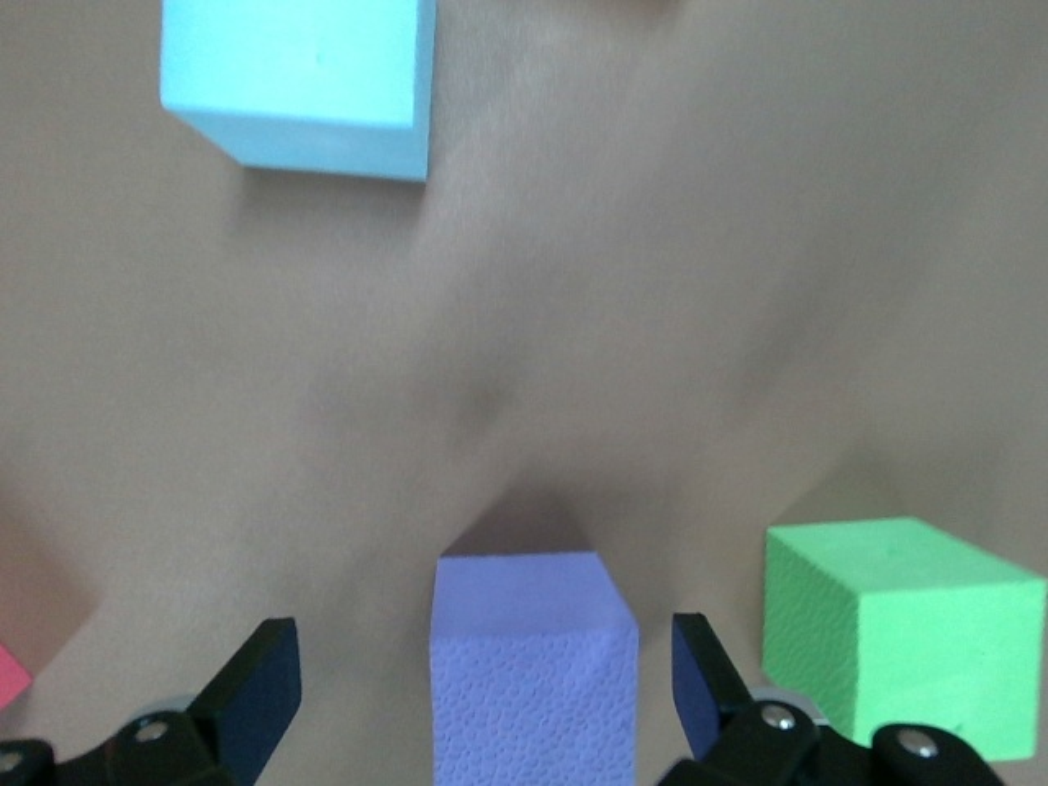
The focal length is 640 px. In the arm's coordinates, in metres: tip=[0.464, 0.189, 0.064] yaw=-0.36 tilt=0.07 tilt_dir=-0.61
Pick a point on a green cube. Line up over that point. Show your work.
Green cube: at (896, 623)
Going straight down, the gripper lands at: (483, 533)
Error right in the picture ~ 0.124 m
Error up in the picture ~ -0.013 m
Picture right, in the arm's axes = (cos(yaw), sin(yaw)) = (cos(-0.36), sin(-0.36)) = (0.936, -0.352)
Picture up, in the arm's axes = (-sin(yaw), cos(yaw)) = (0.352, 0.936)
Move = error right * picture right + error up * picture up = 0.124 * (0.936, -0.352) + (-0.013) * (0.352, 0.936) = (0.111, -0.056) m
New position = tip + move = (0.464, 0.189) + (0.111, -0.056) = (0.575, 0.133) m
Distance to move = sqrt(0.111**2 + (-0.056)**2) = 0.124 m
Already lined up (within 0.02 m)? 0.124 >= 0.02, so no
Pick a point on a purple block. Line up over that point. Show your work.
Purple block: at (533, 634)
Going straight down, the gripper lands at: (483, 533)
Error right in the picture ~ 0.013 m
Error up in the picture ~ -0.010 m
Picture right, in the arm's axes = (cos(yaw), sin(yaw)) = (cos(-0.36), sin(-0.36)) = (0.936, -0.352)
Picture up, in the arm's axes = (-sin(yaw), cos(yaw)) = (0.352, 0.936)
Move = error right * picture right + error up * picture up = 0.013 * (0.936, -0.352) + (-0.010) * (0.352, 0.936) = (0.009, -0.014) m
New position = tip + move = (0.464, 0.189) + (0.009, -0.014) = (0.473, 0.175) m
Distance to move = sqrt(0.009**2 + (-0.014)**2) = 0.017 m
Already lined up (within 0.02 m)? 0.017 < 0.02, so yes
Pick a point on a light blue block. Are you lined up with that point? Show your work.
Light blue block: at (315, 85)
Going straight down, the gripper lands at: (483, 533)
Error right in the picture ~ -0.038 m
Error up in the picture ~ 0.137 m
Picture right, in the arm's axes = (cos(yaw), sin(yaw)) = (cos(-0.36), sin(-0.36)) = (0.936, -0.352)
Picture up, in the arm's axes = (-sin(yaw), cos(yaw)) = (0.352, 0.936)
Move = error right * picture right + error up * picture up = -0.038 * (0.936, -0.352) + 0.137 * (0.352, 0.936) = (0.013, 0.142) m
New position = tip + move = (0.464, 0.189) + (0.013, 0.142) = (0.477, 0.331) m
Distance to move = sqrt(0.013**2 + 0.142**2) = 0.143 m
Lined up (within 0.02 m)? 0.143 >= 0.02, so no
